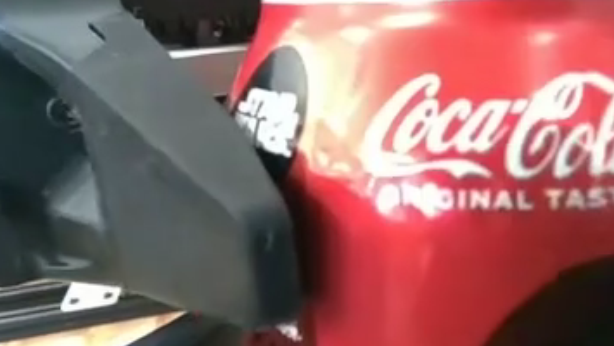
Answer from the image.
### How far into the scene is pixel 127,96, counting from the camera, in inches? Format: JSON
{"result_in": 2.7}

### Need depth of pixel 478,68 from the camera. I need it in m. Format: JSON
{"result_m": 0.051}

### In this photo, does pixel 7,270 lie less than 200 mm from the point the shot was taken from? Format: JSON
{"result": true}

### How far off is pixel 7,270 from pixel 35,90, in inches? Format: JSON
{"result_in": 1.3}

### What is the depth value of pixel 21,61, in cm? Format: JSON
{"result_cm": 8.0}

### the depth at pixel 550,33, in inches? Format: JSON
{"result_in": 2.0}

